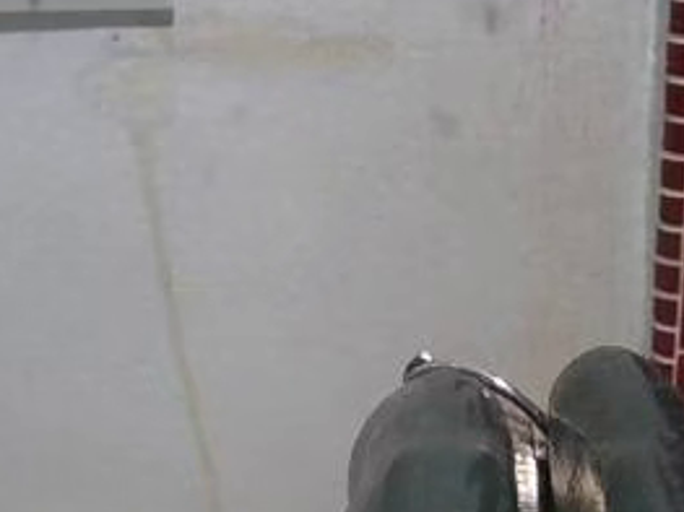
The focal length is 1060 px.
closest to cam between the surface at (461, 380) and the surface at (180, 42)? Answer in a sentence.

For the surface at (461, 380) versus the surface at (180, 42), closer to the camera is the surface at (461, 380).

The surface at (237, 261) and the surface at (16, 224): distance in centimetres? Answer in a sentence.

Measured point to point, the surface at (237, 261) and the surface at (16, 224) are 14.2cm apart.

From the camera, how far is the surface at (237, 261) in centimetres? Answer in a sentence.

Along the camera's viewing axis, the surface at (237, 261) is 66.1cm out.

